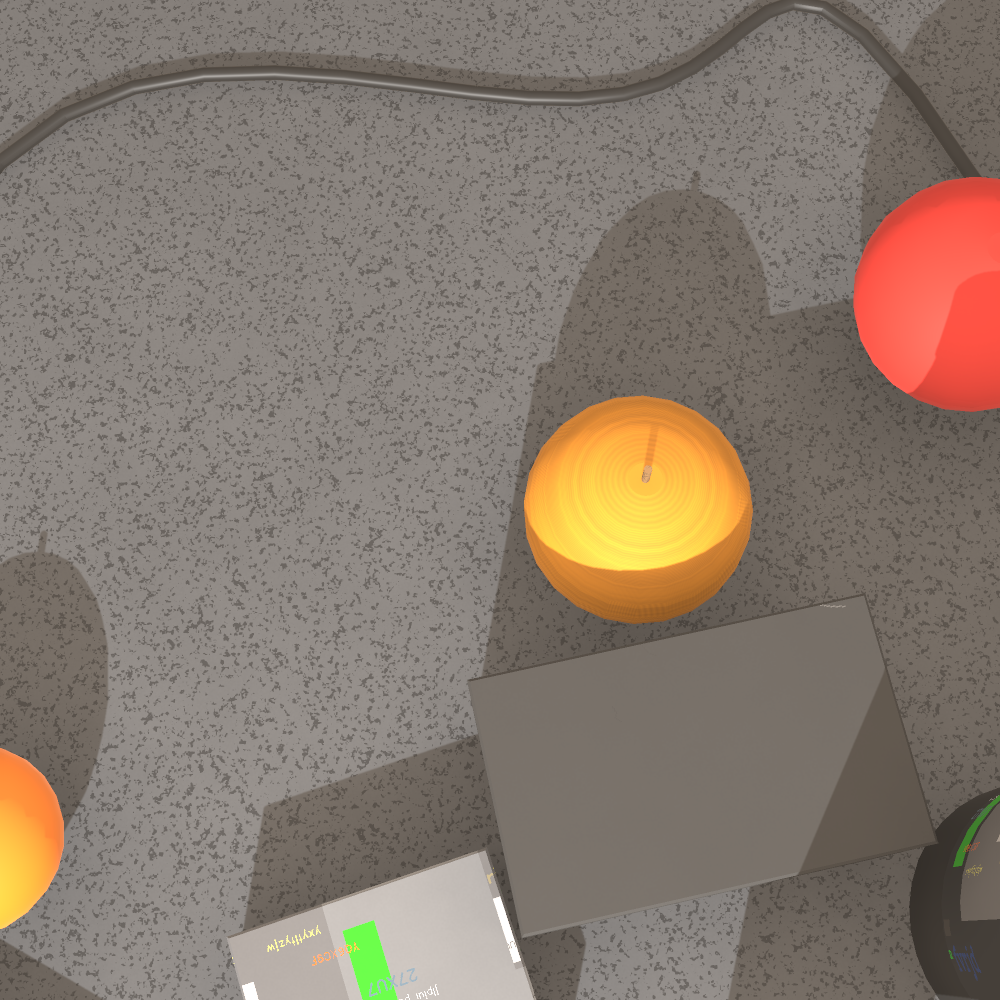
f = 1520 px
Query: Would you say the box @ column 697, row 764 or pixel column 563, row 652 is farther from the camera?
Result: pixel column 563, row 652
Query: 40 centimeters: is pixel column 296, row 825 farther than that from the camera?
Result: Yep.
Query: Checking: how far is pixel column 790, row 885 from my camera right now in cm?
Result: 50.0
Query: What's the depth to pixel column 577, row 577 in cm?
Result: 47.8
